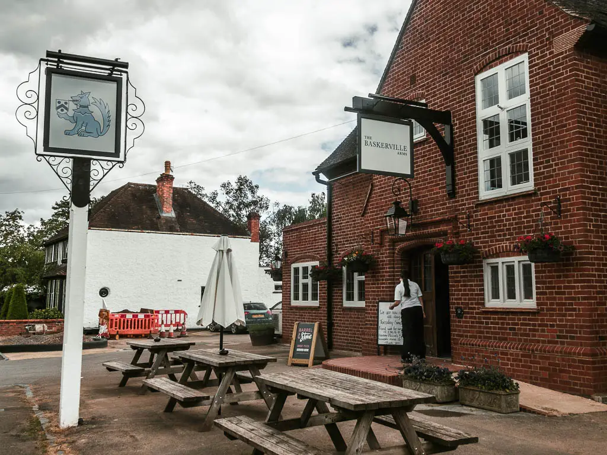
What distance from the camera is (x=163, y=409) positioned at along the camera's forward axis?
762 centimetres

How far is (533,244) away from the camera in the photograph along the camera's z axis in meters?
8.05

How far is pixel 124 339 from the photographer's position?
2170 centimetres

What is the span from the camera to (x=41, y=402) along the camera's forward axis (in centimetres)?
829

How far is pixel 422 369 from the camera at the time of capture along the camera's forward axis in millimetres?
8125

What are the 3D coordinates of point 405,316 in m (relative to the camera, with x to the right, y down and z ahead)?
(1.97, 1.73, 10.34)

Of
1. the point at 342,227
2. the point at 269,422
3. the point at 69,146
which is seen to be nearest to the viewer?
the point at 269,422

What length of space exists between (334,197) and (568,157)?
8.01 m

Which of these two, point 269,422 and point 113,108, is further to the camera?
point 113,108

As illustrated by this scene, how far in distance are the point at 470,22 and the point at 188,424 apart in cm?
883

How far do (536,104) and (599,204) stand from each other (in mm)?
1946

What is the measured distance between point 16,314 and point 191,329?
28.0 ft

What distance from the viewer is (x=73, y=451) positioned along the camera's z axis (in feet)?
18.3

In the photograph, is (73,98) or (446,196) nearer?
(73,98)

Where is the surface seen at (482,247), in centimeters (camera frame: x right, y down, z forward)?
(326, 37, 971)

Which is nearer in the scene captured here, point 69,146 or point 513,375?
point 69,146

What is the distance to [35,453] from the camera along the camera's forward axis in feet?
18.1

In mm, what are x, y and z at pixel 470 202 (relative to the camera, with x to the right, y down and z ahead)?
(3168, -465, 10070)

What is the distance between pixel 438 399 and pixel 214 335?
17.5 metres

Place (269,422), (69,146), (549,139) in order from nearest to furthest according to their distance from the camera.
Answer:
(269,422) → (69,146) → (549,139)

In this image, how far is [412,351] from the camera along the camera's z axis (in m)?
10.2

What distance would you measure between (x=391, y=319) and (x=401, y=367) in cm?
173

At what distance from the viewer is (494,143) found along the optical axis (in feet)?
32.2
